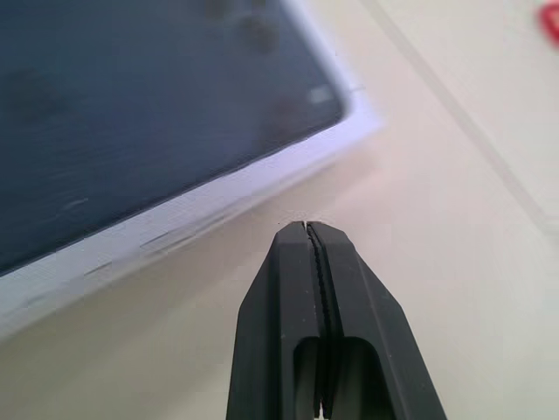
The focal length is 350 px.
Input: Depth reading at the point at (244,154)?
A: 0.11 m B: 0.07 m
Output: A
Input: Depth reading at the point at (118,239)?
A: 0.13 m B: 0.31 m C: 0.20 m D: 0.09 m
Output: D
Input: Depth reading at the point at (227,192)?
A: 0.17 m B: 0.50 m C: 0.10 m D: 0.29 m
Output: C
